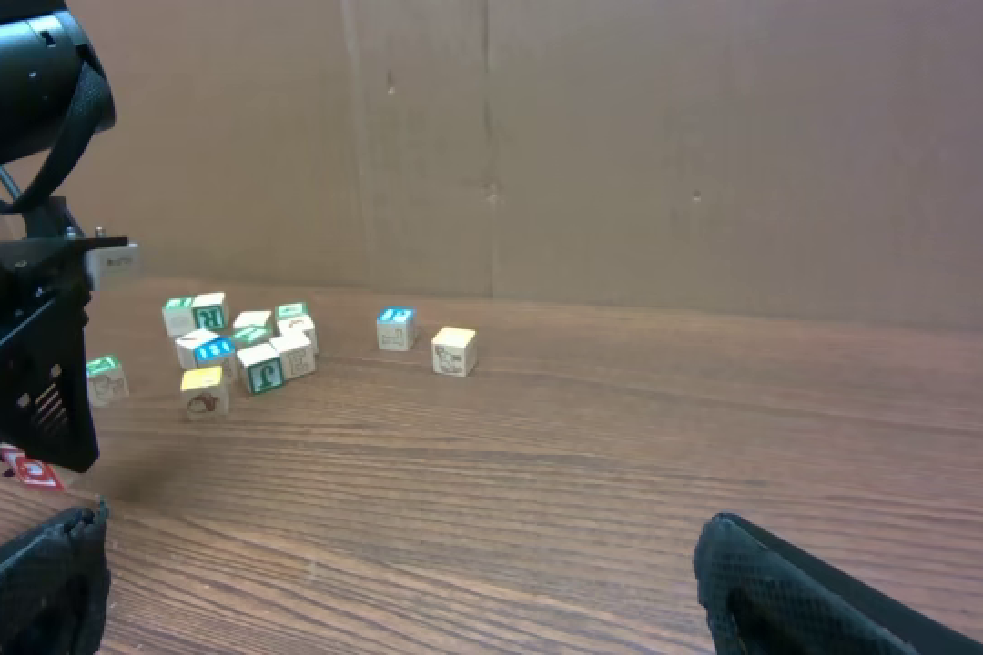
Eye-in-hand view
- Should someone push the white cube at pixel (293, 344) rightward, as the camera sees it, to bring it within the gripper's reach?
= yes
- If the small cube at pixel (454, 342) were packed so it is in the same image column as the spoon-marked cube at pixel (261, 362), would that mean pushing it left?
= yes
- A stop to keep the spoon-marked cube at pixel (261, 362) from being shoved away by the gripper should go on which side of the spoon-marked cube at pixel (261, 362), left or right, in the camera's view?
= left
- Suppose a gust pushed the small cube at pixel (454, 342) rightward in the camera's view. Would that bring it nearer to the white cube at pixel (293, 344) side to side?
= no
